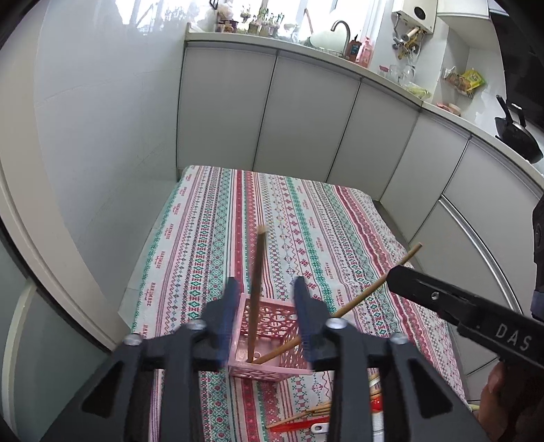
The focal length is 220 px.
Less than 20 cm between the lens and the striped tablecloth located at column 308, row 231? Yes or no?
no

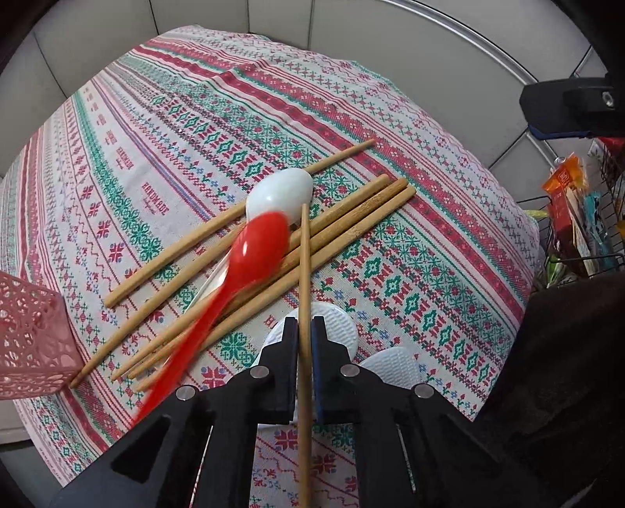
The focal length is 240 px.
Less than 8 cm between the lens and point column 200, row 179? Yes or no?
no

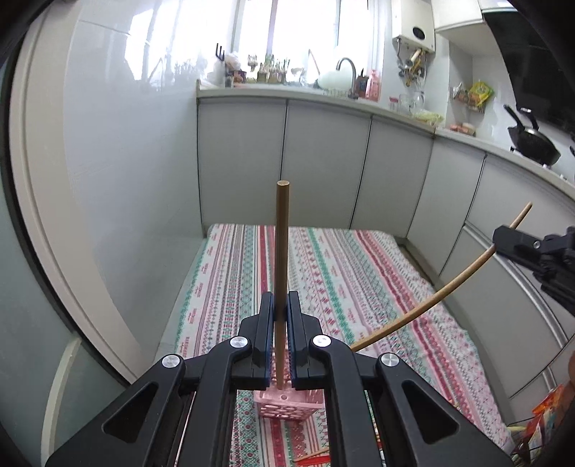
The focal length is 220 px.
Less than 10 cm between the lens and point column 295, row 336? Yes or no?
yes

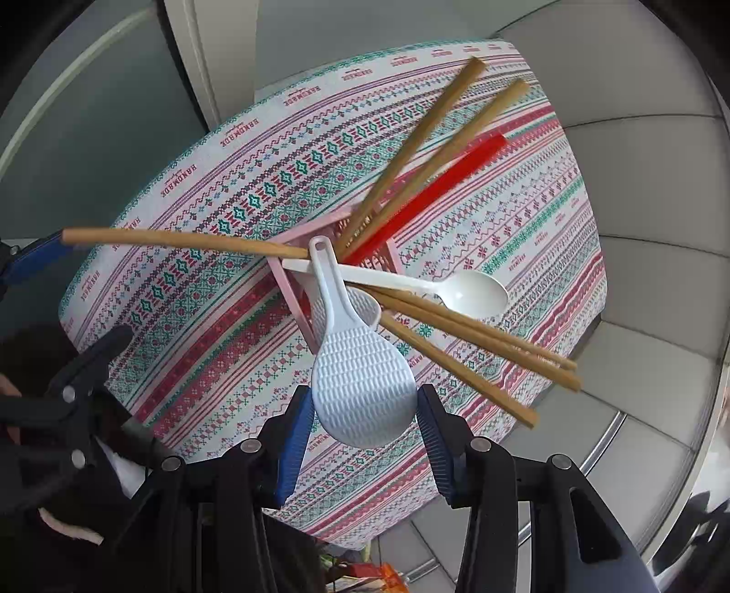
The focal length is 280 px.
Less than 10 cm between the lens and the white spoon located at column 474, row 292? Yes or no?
no

